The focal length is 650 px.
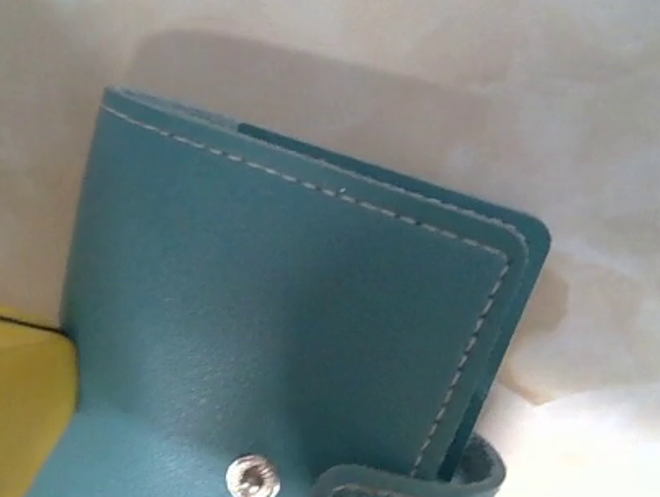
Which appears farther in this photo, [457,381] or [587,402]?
[587,402]

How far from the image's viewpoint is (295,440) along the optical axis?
3.88 inches

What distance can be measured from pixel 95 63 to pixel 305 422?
0.07 m

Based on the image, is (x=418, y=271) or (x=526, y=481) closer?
(x=418, y=271)

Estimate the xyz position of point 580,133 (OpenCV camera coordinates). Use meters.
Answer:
(0.043, -0.019, 0.114)

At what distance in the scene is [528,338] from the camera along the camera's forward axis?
12.2cm

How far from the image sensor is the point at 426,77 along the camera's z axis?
0.374 feet

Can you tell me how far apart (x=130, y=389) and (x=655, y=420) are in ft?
0.32

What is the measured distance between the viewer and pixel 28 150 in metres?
0.12

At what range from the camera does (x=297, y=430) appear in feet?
0.32

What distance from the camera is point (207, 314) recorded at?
9.9cm

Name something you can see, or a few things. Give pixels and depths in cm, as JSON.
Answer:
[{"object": "small metal snap stud", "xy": [248, 478], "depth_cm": 10.1}]

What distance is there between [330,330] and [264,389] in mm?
15

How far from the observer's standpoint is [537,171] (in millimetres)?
116

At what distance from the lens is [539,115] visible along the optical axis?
0.11 m

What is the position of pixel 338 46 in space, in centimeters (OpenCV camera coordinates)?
(0.1, -3.5, 11.4)

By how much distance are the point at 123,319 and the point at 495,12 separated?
8.0 centimetres
